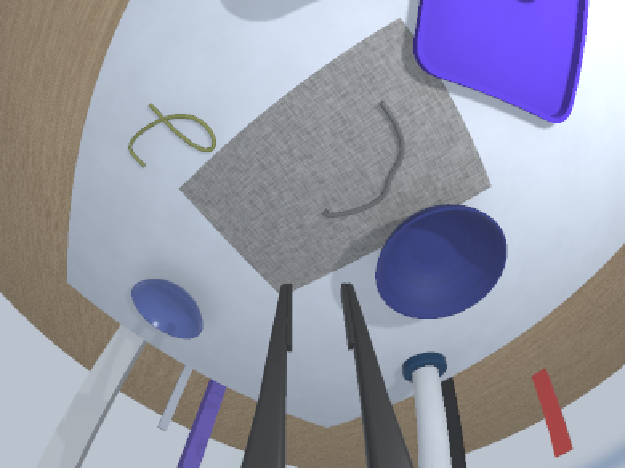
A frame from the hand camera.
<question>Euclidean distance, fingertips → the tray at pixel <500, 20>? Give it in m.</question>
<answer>Roughly 0.326 meters.</answer>
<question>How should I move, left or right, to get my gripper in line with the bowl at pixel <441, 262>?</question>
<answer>Right.</answer>
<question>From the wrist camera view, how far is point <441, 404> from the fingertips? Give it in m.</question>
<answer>Roughly 0.434 meters.</answer>
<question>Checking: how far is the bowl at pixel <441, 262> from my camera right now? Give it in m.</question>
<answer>Roughly 0.354 meters.</answer>
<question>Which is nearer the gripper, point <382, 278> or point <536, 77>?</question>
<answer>Point <382, 278>.</answer>
